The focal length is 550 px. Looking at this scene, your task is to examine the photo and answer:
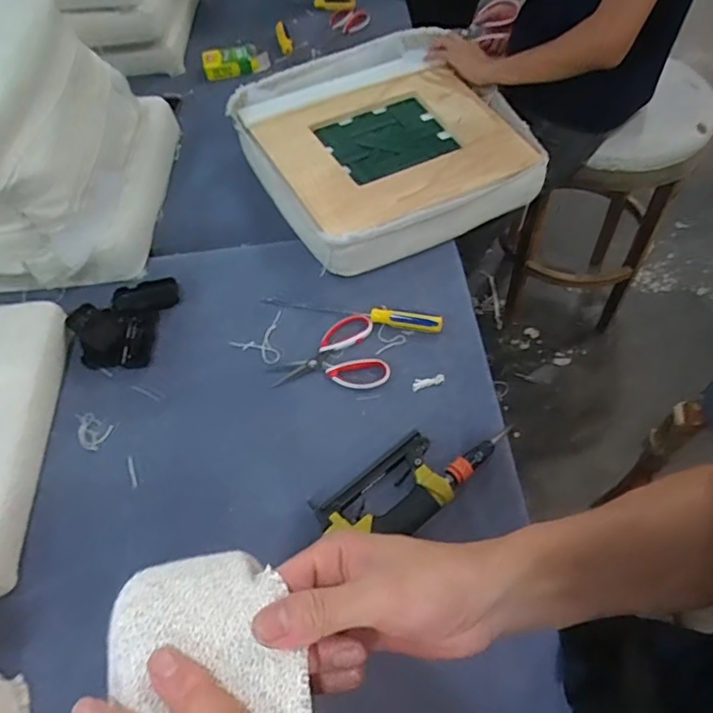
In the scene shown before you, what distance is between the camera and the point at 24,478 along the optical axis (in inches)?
29.89

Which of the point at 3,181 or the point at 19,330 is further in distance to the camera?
the point at 19,330

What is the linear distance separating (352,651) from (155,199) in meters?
1.021

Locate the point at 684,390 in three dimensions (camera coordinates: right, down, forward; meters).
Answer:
(0.994, 0.102, 1.682)

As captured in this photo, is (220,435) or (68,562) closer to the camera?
(68,562)

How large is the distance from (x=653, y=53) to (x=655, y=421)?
1108mm

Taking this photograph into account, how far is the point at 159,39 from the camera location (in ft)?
4.467

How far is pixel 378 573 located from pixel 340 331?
0.640 metres

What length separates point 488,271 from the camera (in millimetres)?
1919

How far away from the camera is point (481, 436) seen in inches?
32.10

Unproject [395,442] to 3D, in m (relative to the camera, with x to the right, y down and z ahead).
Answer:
(0.057, 0.125, 0.799)

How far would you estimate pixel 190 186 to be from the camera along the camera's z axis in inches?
44.80

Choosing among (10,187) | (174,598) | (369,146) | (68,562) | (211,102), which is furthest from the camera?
(211,102)

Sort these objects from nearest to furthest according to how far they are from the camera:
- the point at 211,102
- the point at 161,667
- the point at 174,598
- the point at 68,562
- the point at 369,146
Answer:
the point at 161,667 < the point at 174,598 < the point at 68,562 < the point at 369,146 < the point at 211,102

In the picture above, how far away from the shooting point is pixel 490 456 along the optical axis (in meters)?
0.763

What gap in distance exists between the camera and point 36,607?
70.0 centimetres

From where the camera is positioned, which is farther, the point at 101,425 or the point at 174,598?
the point at 101,425

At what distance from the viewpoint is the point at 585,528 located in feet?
1.133

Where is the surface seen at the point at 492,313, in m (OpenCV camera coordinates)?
(0.464, -0.148, 1.894)

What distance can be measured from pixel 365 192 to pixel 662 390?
3.998ft

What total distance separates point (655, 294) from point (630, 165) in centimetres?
74.6

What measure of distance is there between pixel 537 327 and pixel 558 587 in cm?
161.3

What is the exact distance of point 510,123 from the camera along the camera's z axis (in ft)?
3.613
